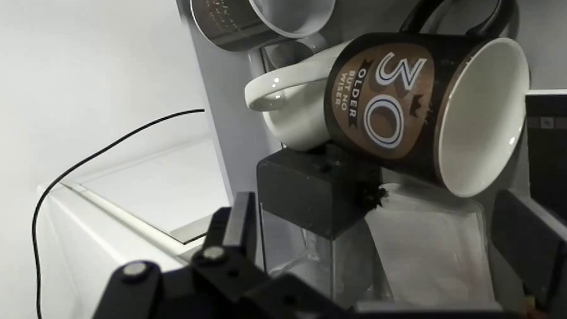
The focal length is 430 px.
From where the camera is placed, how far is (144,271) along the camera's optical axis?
0.349 ft

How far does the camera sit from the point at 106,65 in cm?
99.1

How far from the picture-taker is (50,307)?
0.962 m

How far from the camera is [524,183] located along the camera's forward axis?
279mm

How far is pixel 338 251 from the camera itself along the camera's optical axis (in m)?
0.364

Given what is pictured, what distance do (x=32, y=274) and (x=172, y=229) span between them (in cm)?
62.8

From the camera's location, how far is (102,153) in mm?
992

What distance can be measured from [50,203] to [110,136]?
0.220 metres

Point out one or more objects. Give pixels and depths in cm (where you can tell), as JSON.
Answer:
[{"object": "white mug", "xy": [296, 100], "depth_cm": 33.5}, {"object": "black lid", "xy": [312, 192], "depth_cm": 35.0}, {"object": "clear packet", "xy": [436, 248]}]

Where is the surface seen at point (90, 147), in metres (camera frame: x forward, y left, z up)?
(0.986, 0.436, 0.027)

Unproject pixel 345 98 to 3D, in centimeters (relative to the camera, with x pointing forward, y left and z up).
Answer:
(26.6, -3.8, 3.8)

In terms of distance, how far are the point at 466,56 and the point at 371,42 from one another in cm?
6.7

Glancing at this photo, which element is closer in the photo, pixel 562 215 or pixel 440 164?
pixel 440 164

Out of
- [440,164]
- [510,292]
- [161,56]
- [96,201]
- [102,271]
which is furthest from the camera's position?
[161,56]

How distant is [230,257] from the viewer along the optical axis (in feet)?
0.379

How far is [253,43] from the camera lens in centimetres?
37.0

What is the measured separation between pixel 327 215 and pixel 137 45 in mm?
837

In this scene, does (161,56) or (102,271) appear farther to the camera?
(161,56)
